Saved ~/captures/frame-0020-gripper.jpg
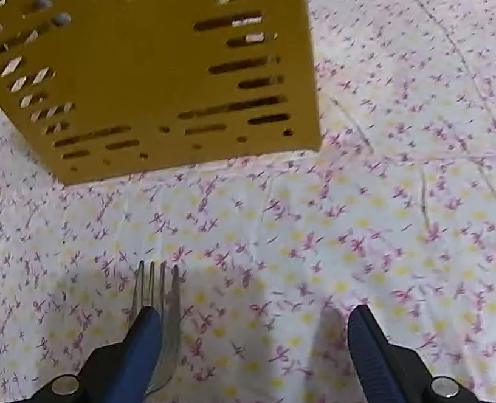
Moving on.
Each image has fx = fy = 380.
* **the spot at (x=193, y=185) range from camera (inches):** 7.2
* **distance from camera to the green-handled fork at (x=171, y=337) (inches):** 5.6
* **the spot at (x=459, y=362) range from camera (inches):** 4.4
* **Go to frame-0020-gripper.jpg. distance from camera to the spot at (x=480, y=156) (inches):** 6.2
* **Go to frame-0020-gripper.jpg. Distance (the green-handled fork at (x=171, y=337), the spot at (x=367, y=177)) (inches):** 4.3
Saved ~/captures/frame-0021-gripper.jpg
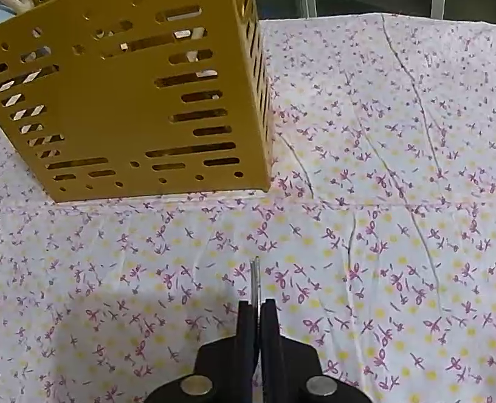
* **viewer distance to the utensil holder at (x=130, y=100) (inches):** 6.7
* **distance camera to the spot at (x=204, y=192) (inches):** 8.5
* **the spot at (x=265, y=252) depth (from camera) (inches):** 7.2
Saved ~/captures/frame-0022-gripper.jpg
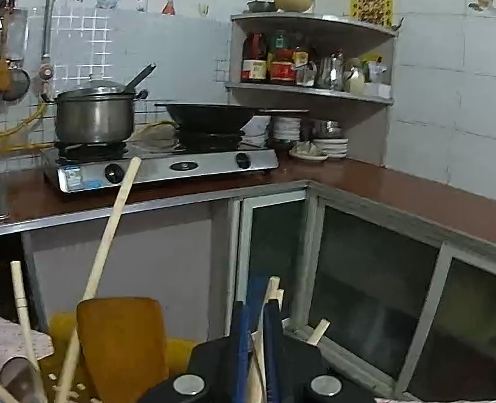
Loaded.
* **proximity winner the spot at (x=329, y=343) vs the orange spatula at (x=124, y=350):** orange spatula at (x=124, y=350)
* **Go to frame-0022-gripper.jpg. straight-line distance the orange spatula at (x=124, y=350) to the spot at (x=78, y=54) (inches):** 52.5
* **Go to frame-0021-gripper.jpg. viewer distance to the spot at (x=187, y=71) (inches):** 6.2
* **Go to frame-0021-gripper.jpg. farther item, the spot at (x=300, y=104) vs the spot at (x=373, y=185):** spot at (x=300, y=104)
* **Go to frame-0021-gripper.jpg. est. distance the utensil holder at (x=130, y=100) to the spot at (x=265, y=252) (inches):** 3.9
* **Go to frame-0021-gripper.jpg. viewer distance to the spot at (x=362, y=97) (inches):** 9.6
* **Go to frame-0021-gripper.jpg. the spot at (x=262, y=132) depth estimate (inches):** 7.3
